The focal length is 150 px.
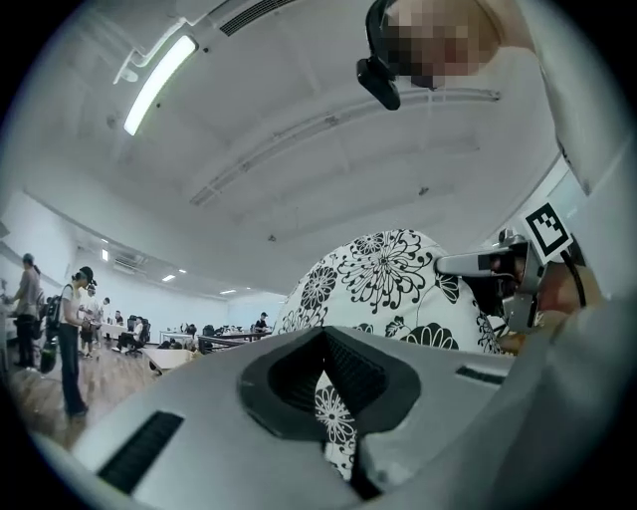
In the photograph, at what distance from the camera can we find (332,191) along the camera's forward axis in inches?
118.84

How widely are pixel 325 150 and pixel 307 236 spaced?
2667 mm

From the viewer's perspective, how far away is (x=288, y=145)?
1834mm

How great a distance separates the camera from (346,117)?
1.544 metres

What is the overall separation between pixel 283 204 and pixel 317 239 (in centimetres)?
182.4

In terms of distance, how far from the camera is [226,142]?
1.653 meters

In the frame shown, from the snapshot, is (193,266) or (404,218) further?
(404,218)

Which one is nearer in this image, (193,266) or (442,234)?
(193,266)

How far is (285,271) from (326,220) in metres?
2.400

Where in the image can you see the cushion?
(383, 275)

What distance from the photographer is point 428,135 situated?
183.8 centimetres

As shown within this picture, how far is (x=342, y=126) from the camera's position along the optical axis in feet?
5.377

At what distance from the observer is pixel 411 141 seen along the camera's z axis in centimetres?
198.8

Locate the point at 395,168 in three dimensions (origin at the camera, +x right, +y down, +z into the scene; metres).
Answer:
(1.495, -1.692, 2.549)

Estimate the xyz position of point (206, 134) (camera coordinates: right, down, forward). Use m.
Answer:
(-1.577, -1.666, 1.457)

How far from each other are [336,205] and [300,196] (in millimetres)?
915

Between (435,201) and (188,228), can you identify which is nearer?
(188,228)

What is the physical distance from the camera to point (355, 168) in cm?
254.7
